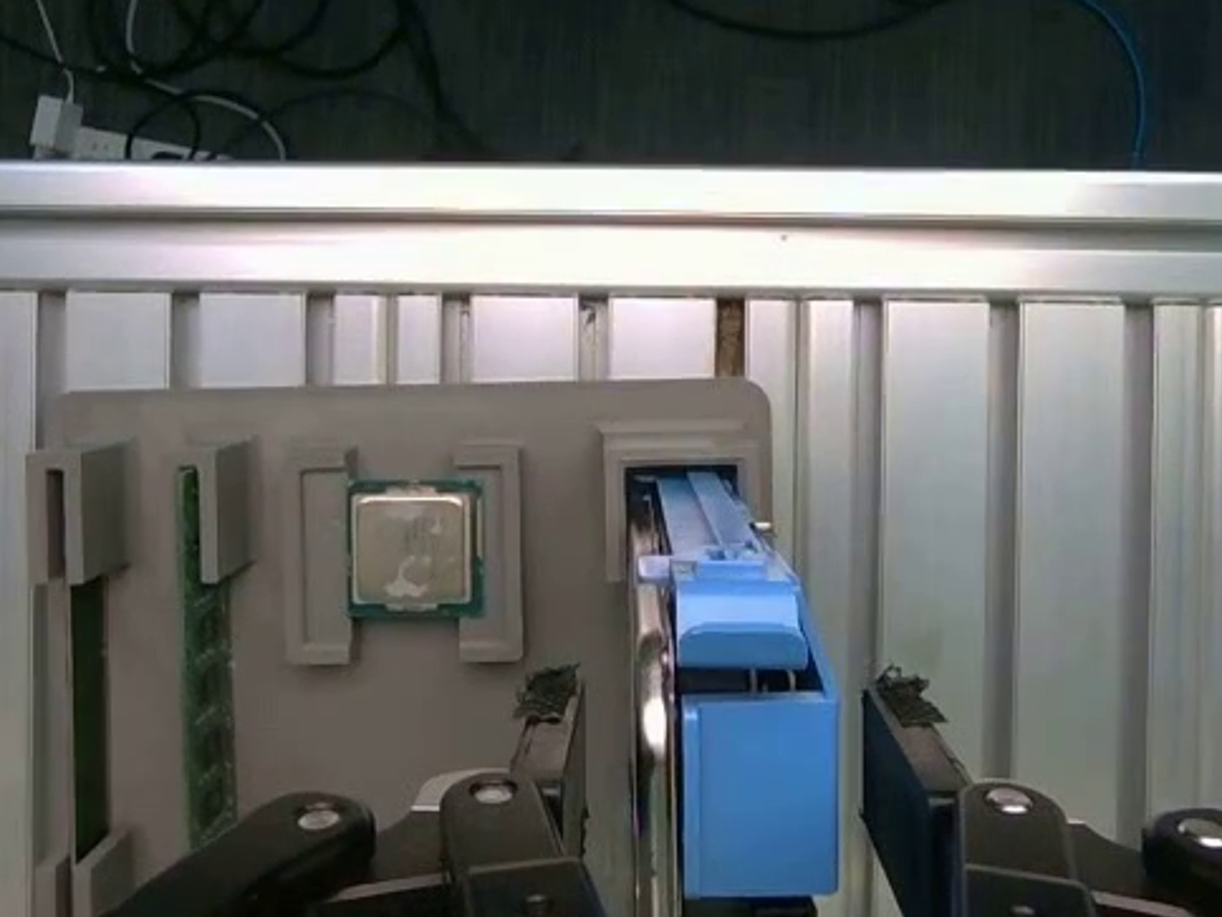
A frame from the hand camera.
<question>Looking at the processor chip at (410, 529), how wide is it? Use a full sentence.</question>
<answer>The span of the processor chip at (410, 529) from edge to edge is 3.4 centimetres.</answer>
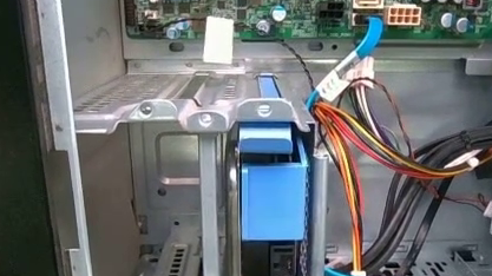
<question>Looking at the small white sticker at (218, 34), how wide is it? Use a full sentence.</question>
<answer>The span of the small white sticker at (218, 34) from edge to edge is 1.4 centimetres.</answer>
